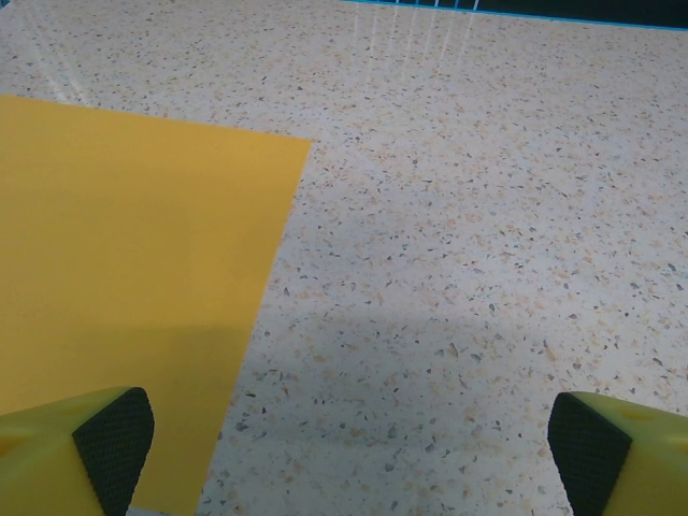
**Which direction and how far sideways to align the fingertips with the orange-yellow paper sheet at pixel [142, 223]? Use a full sentence.**
The off-center distance of the orange-yellow paper sheet from the gripper centerline is 0.100 m left.

**Along the gripper's pointing direction, would the orange-yellow paper sheet lie beyond a 0.2 m advance? Reply YES or NO.**
NO

